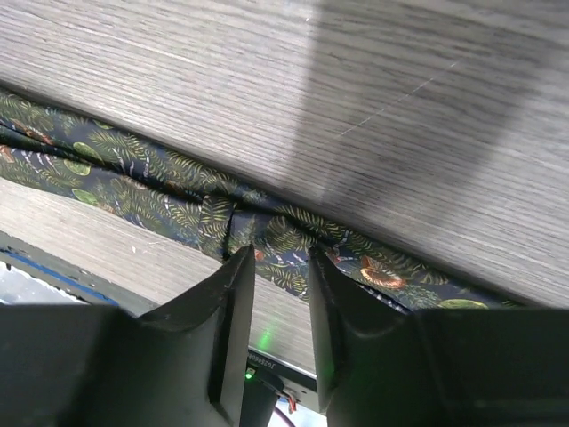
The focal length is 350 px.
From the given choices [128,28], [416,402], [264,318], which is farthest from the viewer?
[264,318]

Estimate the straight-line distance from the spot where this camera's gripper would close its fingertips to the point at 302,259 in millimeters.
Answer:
11

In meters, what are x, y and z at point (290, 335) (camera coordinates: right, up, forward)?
(0.003, -0.088, 0.250)

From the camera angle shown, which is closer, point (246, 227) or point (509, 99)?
point (509, 99)

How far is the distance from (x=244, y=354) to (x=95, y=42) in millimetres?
114

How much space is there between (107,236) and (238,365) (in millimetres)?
196

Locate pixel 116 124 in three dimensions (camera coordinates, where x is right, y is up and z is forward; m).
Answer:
(-0.072, 0.038, 0.148)

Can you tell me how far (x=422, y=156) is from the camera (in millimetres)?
102

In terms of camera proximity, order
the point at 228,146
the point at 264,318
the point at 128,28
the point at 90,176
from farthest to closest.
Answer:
the point at 264,318, the point at 90,176, the point at 228,146, the point at 128,28

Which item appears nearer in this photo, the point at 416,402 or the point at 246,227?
the point at 416,402

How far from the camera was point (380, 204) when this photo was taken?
4.83 inches

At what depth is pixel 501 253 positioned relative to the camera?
4.63 inches

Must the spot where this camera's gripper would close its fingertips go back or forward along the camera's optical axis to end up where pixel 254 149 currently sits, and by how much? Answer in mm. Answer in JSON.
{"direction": "back", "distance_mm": 22}

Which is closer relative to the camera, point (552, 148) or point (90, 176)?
point (552, 148)

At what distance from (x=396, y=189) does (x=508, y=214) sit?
0.111 ft

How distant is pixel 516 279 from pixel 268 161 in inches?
3.90

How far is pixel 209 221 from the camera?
0.474 ft

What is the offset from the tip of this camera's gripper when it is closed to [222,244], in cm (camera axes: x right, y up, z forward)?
(-2.5, 0.5, 0.2)

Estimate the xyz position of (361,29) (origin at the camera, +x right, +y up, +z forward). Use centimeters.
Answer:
(1.8, 4.4, 8.3)

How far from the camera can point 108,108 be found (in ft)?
0.47

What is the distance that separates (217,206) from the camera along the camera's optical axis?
142 mm

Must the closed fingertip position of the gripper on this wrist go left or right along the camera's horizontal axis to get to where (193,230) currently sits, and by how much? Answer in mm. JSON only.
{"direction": "left", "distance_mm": 38}

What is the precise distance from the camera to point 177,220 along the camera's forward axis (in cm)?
15.6

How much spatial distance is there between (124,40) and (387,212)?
0.348ft

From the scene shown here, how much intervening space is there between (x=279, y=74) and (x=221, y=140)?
0.128ft

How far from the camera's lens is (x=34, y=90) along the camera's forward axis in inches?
5.99

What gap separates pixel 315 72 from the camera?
0.315ft
